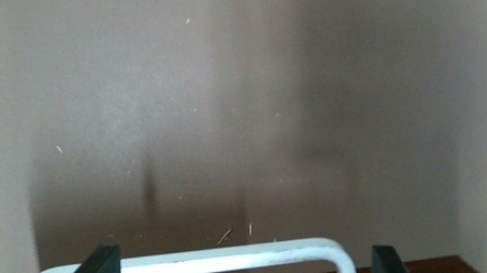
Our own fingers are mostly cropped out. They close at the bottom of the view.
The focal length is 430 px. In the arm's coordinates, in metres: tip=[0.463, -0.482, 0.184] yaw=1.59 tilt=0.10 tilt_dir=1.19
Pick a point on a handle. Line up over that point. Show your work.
Handle: at (237, 262)
Spot straight below the gripper: (239, 147)
Offset right in the picture: about -0.003 m
Offset up in the picture: about -0.024 m
Picture right, in the arm's axes = (cos(yaw), sin(yaw)) = (cos(1.59), sin(1.59)) = (-0.019, 1.000)
Picture up, in the arm's axes = (-sin(yaw), cos(yaw)) = (-1.000, -0.019)
Move = offset right * picture right + offset up * picture up = -0.003 * (-0.019, 1.000) + (-0.024) * (-1.000, -0.019) = (0.024, -0.003) m
New position = tip + move = (0.463, -0.482) + (0.024, -0.003) = (0.487, -0.485) m
Length of the move = sqrt(0.024^2 + (-0.003)^2) = 0.024 m
Lined up before moving (within 0.02 m)? 0.024 >= 0.02, so no
